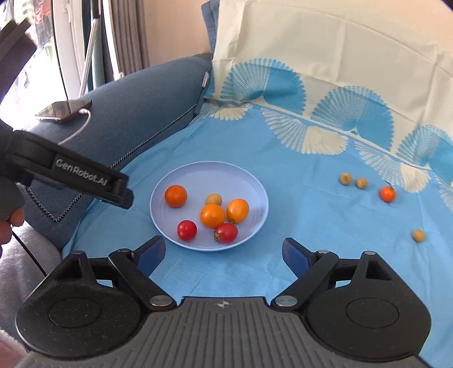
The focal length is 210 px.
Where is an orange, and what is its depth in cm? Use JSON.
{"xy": [175, 196], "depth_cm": 34.0}
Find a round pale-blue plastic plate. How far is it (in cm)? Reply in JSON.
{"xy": [203, 178], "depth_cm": 39.7}
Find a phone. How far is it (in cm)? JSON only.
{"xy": [60, 111], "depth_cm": 29.3}
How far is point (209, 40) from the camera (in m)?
0.61
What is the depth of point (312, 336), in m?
0.04
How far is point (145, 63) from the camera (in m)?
0.88
